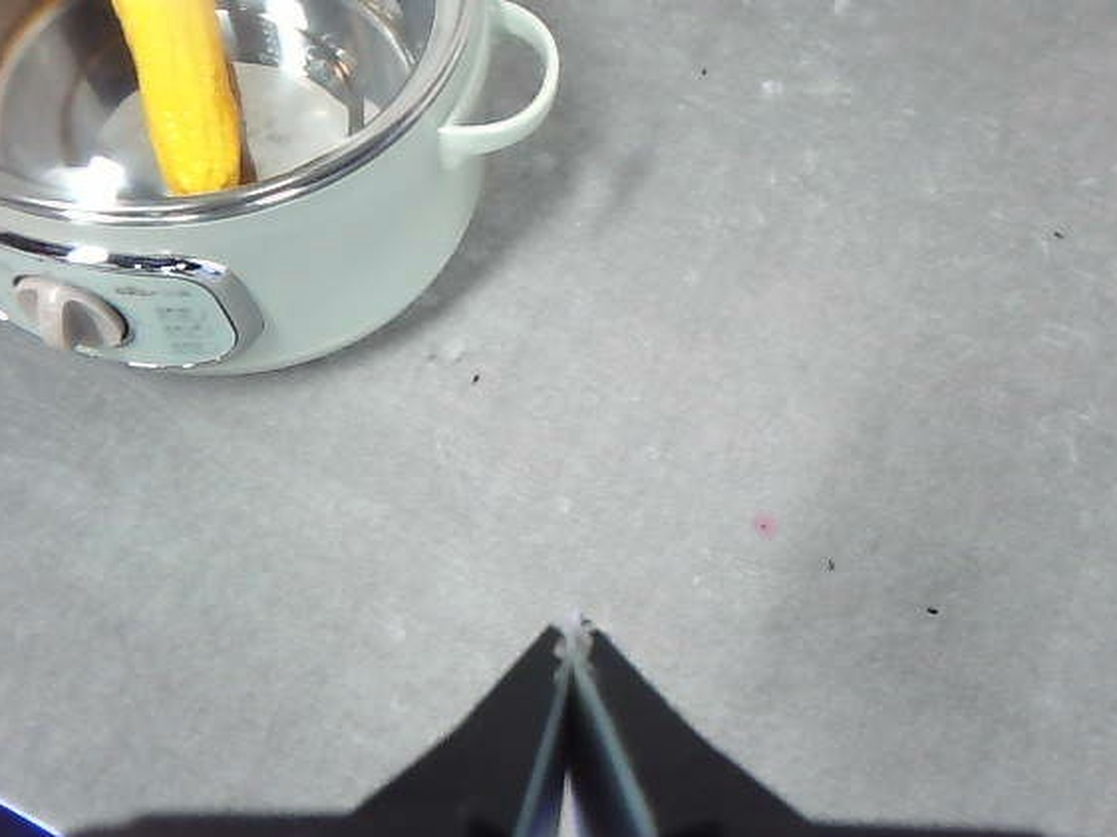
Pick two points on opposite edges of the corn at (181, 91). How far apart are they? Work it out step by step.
Physical span ≈ 3.7 cm
Opposite edges: (143, 101), (233, 80)
Apparent span = sqrt((233 - 143)^2 + (101 - 80)^2) = 92 px
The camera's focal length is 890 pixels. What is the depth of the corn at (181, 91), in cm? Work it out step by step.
Distance from the camera = focal length * physical span / apparent span = 890 * 3.7 / 92 = 35.8 cm
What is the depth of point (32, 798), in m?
0.36
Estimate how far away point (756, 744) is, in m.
0.40
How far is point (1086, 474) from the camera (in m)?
0.47
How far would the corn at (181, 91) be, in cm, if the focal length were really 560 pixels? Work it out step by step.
Distance from the camera = focal length * physical span / apparent span = 560 * 3.7 / 92 = 22.5 cm
